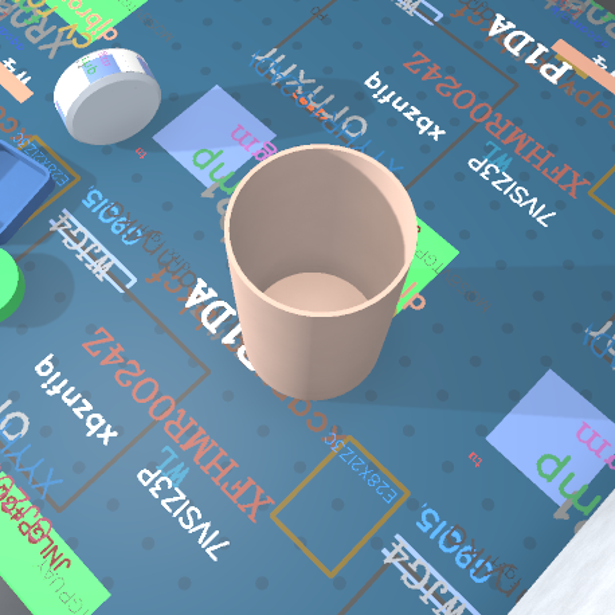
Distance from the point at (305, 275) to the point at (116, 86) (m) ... 0.215
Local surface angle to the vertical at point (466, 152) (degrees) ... 90
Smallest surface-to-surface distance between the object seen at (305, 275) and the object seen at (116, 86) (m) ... 0.180
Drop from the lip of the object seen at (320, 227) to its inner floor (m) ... 0.183
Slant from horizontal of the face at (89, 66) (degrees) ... 8
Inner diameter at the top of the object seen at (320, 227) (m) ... 0.109
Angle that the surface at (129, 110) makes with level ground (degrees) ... 90
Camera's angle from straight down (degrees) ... 22
